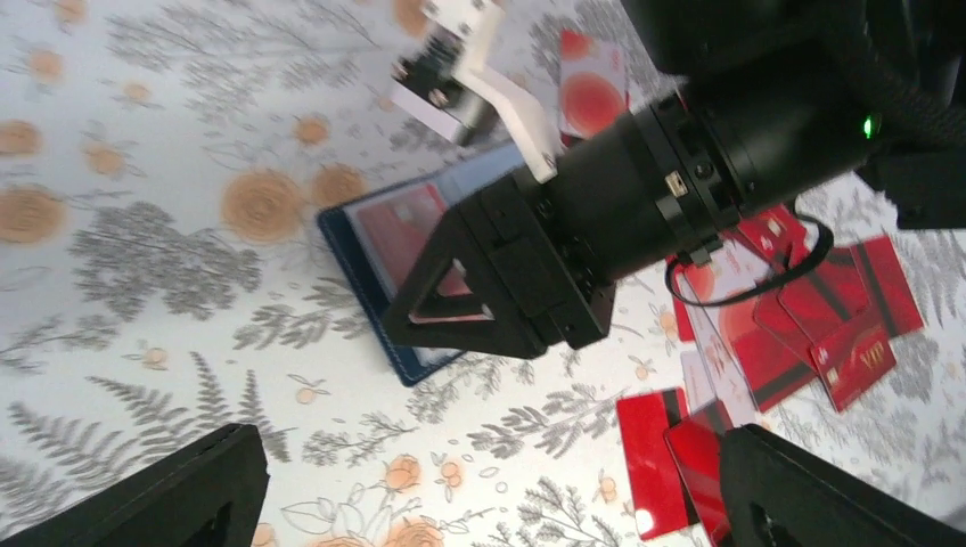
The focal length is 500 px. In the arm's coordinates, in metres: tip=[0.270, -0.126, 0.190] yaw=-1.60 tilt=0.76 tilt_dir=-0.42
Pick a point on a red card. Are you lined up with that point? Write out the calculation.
Red card: at (853, 358)
Where the gripper would land if lowered vertically: (380, 417)
Offset right in the picture ≈ 0.364 m
Offset up in the picture ≈ 0.037 m
Picture right, in the arm's axes = (cos(yaw), sin(yaw)) = (cos(-1.60), sin(-1.60)) = (-0.029, -1.000)
Picture up, in the arm's axes = (-sin(yaw), cos(yaw)) = (1.000, -0.029)
Move = offset right * picture right + offset up * picture up = 0.364 * (-0.029, -1.000) + 0.037 * (1.000, -0.029) = (0.026, -0.365) m
Goal = tip + move = (0.270, -0.126) + (0.026, -0.365) = (0.296, -0.491) m
Length of the move = sqrt(0.026^2 + (-0.365)^2) = 0.366 m
Lined up (within 0.02 m)? 0.366 >= 0.02, so no
